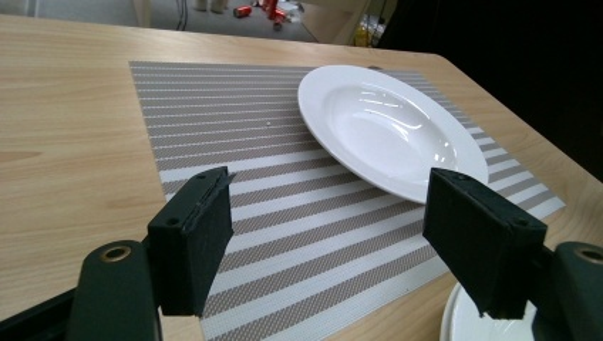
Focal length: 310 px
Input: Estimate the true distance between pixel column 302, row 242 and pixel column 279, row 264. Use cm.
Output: 2.6 centimeters
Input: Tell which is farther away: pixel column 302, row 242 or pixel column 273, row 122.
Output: pixel column 273, row 122
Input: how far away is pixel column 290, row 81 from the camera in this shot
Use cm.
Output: 37.9 centimeters
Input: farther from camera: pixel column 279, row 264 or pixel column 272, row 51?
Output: pixel column 272, row 51
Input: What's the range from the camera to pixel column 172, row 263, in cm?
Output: 6.6 centimeters
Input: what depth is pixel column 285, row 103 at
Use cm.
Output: 34.4 centimeters
